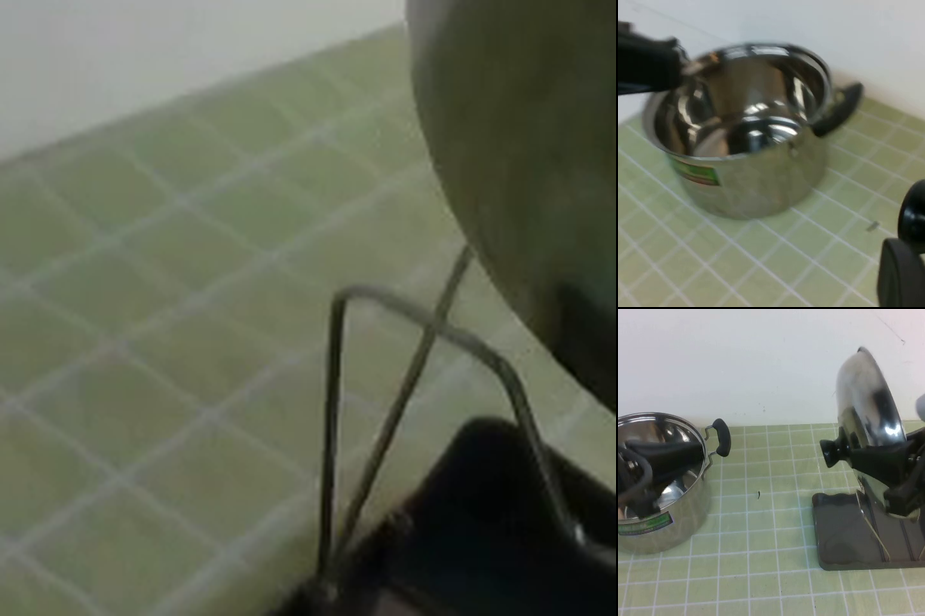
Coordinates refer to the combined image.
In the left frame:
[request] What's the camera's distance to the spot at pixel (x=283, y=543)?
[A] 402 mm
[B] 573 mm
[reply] [B] 573 mm
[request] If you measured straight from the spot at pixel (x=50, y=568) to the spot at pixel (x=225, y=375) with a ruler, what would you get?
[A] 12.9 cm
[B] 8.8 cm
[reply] [A] 12.9 cm
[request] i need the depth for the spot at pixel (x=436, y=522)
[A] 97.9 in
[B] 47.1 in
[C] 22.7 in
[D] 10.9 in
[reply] [C] 22.7 in
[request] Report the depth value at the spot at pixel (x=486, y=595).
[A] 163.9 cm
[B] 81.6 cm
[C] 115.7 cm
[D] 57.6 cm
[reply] [D] 57.6 cm
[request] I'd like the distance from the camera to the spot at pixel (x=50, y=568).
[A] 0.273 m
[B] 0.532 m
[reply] [B] 0.532 m
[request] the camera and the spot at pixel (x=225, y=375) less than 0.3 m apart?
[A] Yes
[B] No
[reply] [B] No
